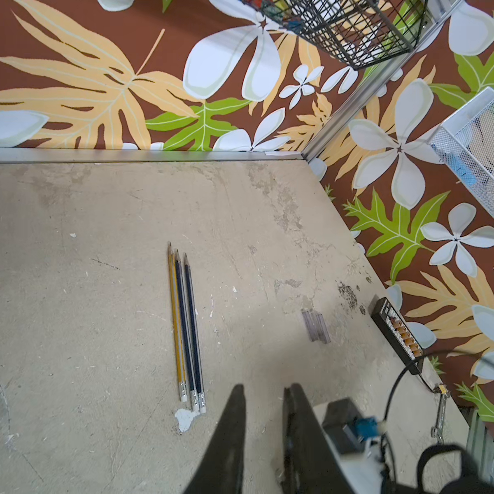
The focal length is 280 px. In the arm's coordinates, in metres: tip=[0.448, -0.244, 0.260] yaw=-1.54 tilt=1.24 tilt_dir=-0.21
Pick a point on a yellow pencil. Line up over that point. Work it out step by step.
Yellow pencil: at (173, 273)
Where the gripper would land: (113, 456)
Offset right in the picture ≈ 0.011 m
Offset up in the picture ≈ 0.183 m
Picture right, in the arm's axes = (cos(yaw), sin(yaw)) = (cos(-1.54), sin(-1.54)) = (0.031, -1.000)
Picture up, in the arm's axes = (-sin(yaw), cos(yaw)) = (1.000, 0.031)
Move = offset right × picture right + offset up × picture up = 0.011 × (0.031, -1.000) + 0.183 × (1.000, 0.031) = (0.183, -0.005) m
Target = tip + move = (0.448, -0.244) + (0.183, -0.005) = (0.631, -0.249) m
Distance to move = √(0.183² + (-0.005)²) = 0.183 m
Already lined up (within 0.02 m)? 0.183 ≥ 0.02, so no
